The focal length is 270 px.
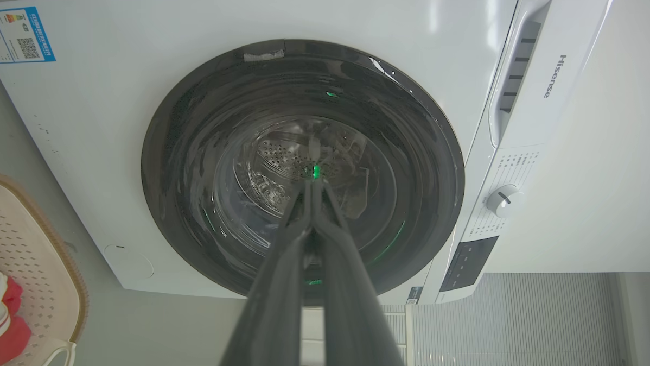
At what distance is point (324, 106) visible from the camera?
0.345m

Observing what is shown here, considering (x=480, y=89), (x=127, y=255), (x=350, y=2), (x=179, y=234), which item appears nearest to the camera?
(x=350, y=2)

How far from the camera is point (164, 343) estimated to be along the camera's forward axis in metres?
0.807

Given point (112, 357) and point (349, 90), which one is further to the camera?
point (112, 357)

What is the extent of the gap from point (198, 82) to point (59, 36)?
0.219 metres

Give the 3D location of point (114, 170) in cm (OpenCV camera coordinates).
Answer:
(-36.5, -2.1, 44.0)

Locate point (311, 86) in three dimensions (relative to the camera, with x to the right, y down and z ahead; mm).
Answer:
(-17, -120, 326)

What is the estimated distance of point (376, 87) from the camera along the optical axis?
1.049 feet

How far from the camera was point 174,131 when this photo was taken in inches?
13.92

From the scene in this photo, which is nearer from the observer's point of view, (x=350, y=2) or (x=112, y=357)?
(x=350, y=2)

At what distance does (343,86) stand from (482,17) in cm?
18.4

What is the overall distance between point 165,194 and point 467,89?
18.52 inches

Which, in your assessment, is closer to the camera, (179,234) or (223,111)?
(223,111)

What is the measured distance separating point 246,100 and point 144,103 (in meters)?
0.168

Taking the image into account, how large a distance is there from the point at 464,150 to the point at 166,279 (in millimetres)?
653

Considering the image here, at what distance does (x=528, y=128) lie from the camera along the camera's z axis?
1.368 ft

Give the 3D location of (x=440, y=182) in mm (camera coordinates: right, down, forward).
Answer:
(171, -1, 399)

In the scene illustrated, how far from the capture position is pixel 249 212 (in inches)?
19.64

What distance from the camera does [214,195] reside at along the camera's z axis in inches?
17.12

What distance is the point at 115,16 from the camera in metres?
0.312

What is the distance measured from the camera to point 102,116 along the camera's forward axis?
38.8 centimetres

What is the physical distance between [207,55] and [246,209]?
10.55 inches

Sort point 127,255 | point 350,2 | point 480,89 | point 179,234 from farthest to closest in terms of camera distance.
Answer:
1. point 127,255
2. point 179,234
3. point 480,89
4. point 350,2
